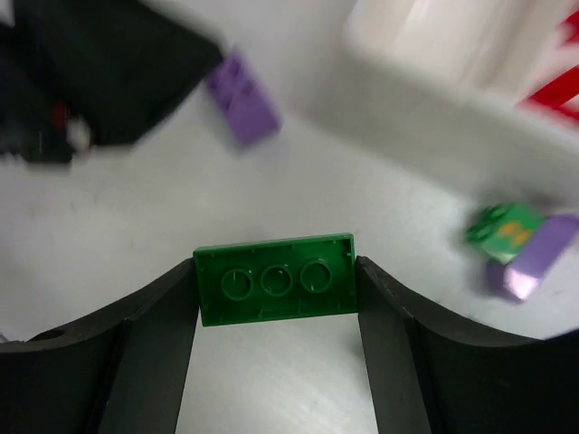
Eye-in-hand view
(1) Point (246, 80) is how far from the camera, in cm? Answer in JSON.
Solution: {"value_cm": 24}
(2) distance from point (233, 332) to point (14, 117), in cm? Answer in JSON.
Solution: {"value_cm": 19}
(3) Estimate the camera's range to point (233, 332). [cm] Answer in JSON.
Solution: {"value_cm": 26}
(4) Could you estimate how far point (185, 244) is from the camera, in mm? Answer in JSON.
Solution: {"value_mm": 270}
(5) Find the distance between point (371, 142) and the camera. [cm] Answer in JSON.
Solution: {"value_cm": 25}
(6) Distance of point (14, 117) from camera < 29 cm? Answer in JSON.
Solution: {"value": true}
